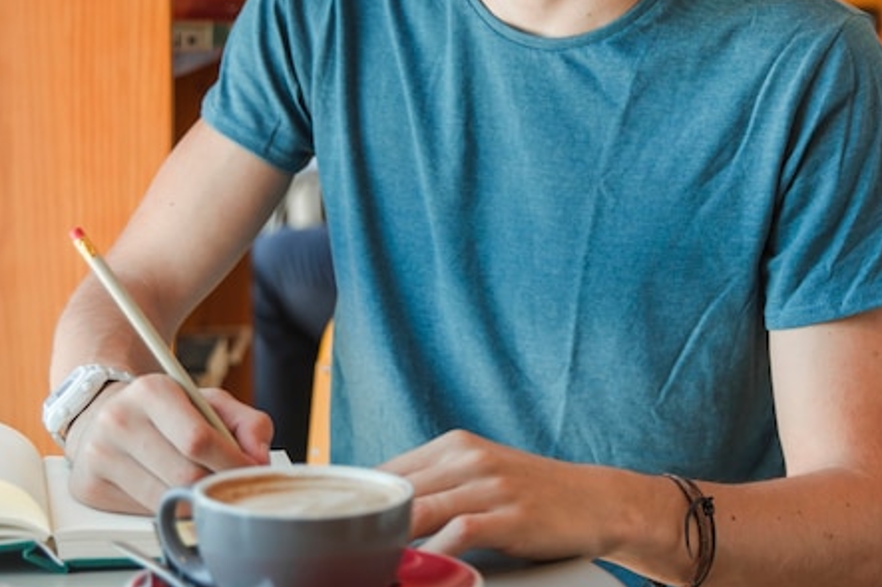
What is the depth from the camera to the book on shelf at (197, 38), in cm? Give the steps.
Opposite edges: (171, 35), (228, 34)
Physical span parallel to the image plane ≈ 6.5 cm
Apparent span = √((228 - 171)² + (35 - 34)²) = 57 px
Focal length ≈ 1830 px
Distance from the camera = focal length · physical span / apparent span = 1830 · 6.5 / 57 = 208.7 cm
